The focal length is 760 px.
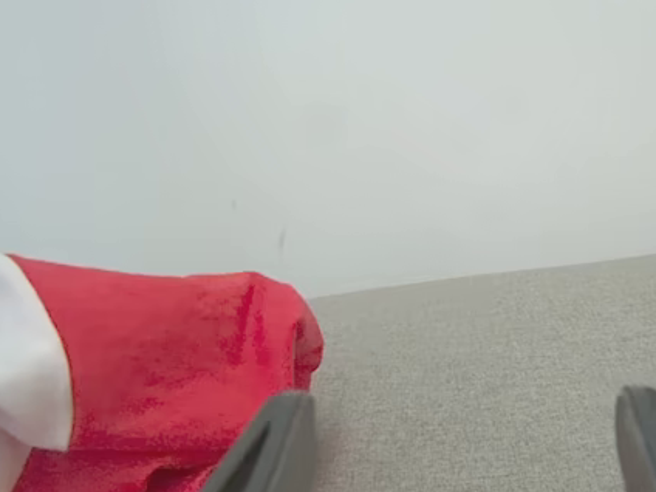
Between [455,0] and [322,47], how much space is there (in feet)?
0.361

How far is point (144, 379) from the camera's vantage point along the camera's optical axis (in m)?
0.246

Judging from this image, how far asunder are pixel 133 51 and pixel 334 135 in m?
0.164

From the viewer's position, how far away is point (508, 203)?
0.654 meters

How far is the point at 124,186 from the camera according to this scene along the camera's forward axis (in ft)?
2.292

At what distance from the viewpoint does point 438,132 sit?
0.647m

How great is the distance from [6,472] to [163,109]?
478 millimetres

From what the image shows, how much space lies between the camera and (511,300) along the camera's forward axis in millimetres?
444

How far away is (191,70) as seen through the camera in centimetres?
66.3

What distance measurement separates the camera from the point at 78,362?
0.232 metres

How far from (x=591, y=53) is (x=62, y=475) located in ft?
1.715

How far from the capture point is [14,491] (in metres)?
0.234

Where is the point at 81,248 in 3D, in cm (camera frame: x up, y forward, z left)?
(-0.5, 71.8, 20.8)

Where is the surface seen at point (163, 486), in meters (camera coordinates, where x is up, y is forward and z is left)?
(-0.077, 0.249, 0.053)

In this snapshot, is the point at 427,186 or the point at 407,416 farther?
the point at 427,186

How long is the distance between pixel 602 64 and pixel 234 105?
0.299m

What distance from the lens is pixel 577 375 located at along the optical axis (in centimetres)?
33.9

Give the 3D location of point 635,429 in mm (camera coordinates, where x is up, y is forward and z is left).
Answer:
(-23, 90, -39)

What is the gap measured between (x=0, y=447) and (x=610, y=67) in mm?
537
